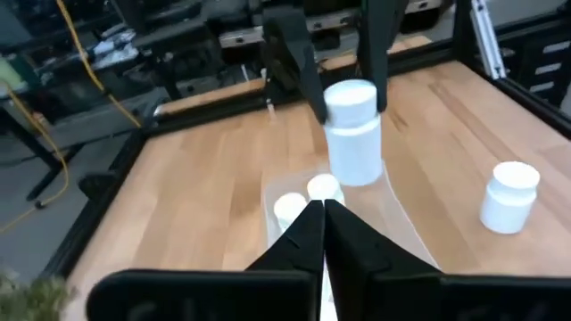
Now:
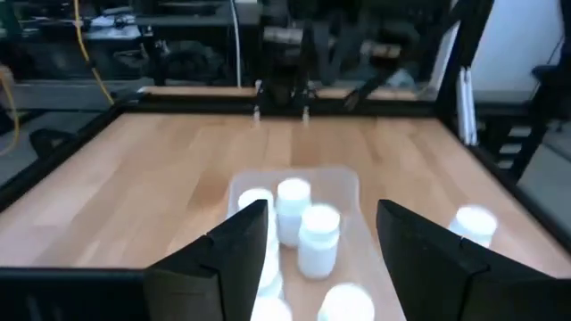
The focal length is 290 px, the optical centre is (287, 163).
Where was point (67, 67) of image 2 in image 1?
[87, 96]
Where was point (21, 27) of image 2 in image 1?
[38, 75]
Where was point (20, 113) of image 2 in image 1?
[63, 152]
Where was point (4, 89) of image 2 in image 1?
[42, 134]
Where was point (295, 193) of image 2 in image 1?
[325, 190]
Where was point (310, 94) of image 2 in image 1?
[318, 70]
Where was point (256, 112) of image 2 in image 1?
[269, 105]
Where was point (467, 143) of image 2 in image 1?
[494, 77]
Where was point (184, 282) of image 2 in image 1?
on the gripper
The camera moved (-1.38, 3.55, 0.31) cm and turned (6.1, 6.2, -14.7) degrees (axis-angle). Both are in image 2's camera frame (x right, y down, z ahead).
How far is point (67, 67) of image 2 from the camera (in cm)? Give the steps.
Same point in image 1: (87, 96)
Lens distortion: small
With the camera's turn undone = (87, 96) rotated by (-6.1, -6.2, 14.7) degrees = (66, 69)
Parallax in y = 69 − 67 = 2 px, too small to triangulate
Estimated depth ≈ 301.9 cm
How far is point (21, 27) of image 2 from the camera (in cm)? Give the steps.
Same point in image 1: (38, 75)
Lens distortion: small
With the camera's turn undone = (38, 75) rotated by (-6.1, -6.2, 14.7) degrees = (20, 33)
Parallax in y = 33 − 27 = 6 px, too small to triangulate
Estimated depth ≈ 179.0 cm
